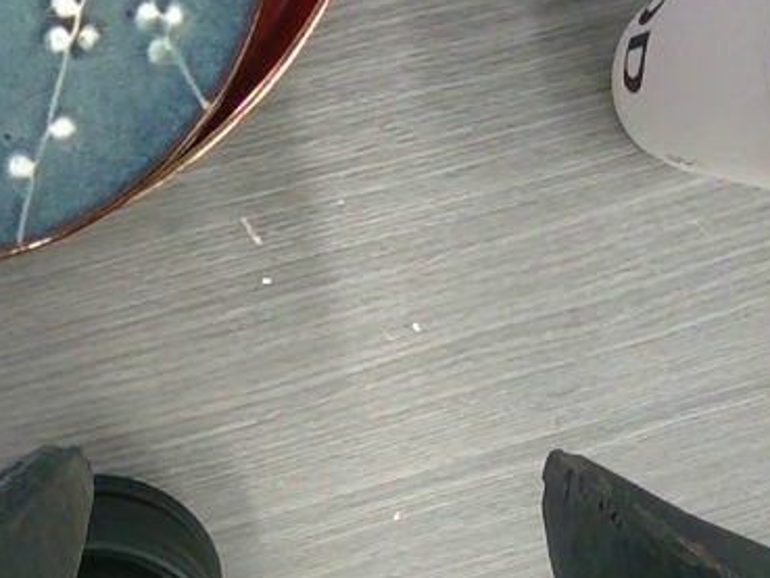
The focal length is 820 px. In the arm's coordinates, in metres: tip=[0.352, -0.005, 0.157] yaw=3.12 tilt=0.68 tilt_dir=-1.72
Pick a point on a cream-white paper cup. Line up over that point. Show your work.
Cream-white paper cup: at (748, 44)
Where the gripper would land: (275, 330)
Error right in the image ≈ 0.104 m
Error up in the image ≈ 0.081 m
Image right, in the arm's axes = (cos(yaw), sin(yaw)) = (cos(3.12), sin(3.12)) = (-1.000, 0.022)
Image up, in the arm's axes = (-sin(yaw), cos(yaw)) = (-0.022, -1.000)
Move = error right × image right + error up × image up = 0.104 × (-1.000, 0.022) + 0.081 × (-0.022, -1.000) = (-0.106, -0.079) m
Goal = tip + move = (0.352, -0.005) + (-0.106, -0.079) = (0.246, -0.084) m
Distance to move = √((-0.106)² + (-0.079)²) = 0.132 m
Lined up to begin with (within 0.02 m)? 0.132 ≥ 0.02, so no
